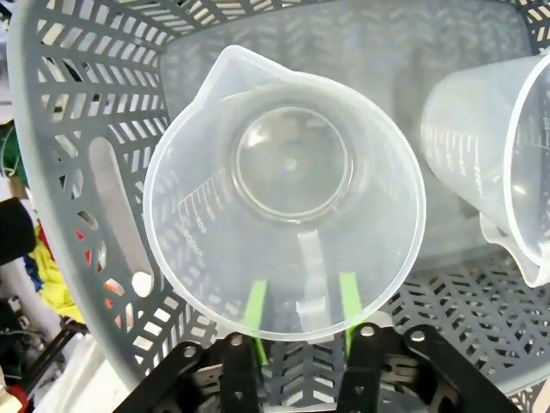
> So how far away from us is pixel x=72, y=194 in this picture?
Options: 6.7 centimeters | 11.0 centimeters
11.0 centimeters
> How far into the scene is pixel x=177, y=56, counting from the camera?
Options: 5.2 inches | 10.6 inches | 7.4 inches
7.4 inches
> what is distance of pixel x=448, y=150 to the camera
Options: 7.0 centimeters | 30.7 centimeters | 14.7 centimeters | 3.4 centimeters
14.7 centimeters
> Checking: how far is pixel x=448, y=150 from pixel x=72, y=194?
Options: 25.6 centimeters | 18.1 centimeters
18.1 centimeters
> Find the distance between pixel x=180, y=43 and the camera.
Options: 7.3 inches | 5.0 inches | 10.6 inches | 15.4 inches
7.3 inches
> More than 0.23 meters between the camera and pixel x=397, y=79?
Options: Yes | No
No
